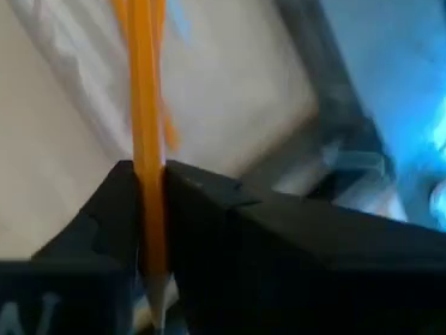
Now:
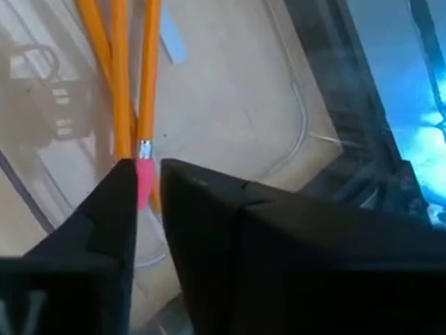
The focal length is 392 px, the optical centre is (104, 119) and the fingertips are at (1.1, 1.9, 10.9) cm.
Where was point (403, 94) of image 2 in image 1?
[371, 59]
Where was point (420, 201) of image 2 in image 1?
[385, 159]
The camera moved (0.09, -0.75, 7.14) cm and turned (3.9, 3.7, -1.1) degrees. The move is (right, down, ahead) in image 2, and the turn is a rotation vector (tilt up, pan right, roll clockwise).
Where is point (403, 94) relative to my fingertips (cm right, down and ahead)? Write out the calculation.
In image 1: (371, 59)
Lens distortion: small
Corrected for the turn = (371, 59) rotated by (-3.9, -3.7, 1.1) degrees = (334, 93)
Disparity in x = 334 - 403 = -69 px
Pixels from centre = 334 - 104 = 230 px
Depth = (focal length × move right - pixels from centre × move ahead) / disparity = (392 × 0.09 - 230 × 7.14) / (-69) = (35.28 - 1642.2) / (-69) = -1606.92 / (-69) = 23.3 cm
Right of the camera ≈ 18.1 cm
Down from the camera ≈ -1.5 cm
From the fingertips = (right, down, depth) - fingertips = (18.1, -1.5, 23.3) - (1.1, 1.9, 10.9) = (17.0, -3.4, 12.4) cm
Between the fingers? no
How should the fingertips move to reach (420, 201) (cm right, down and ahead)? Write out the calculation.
In image 1: (385, 159)
Lens distortion: small
Corrected for the turn = (385, 159) rotated by (-3.9, -3.7, 1.1) degrees = (350, 189)
Disparity in x = 350 - 420 = -70 px
Pixels from centre = 350 - 104 = 246 px
Depth = (focal length × move right - pixels from centre × move ahead) / disparity = (392 × 0.09 - 246 × 7.14) / (-70) = (35.28 - 1756.44) / (-70) = -1721.16 / (-70) = 24.6 cm
Right of the camera ≈ 20.2 cm
Down from the camera ≈ 5.2 cm
From the fingertips = (right, down, depth) - fingertips = (20.2, 5.2, 24.6) - (1.1, 1.9, 10.9) = (19.1, 3.3, 13.7) cm
Between the fingers? no
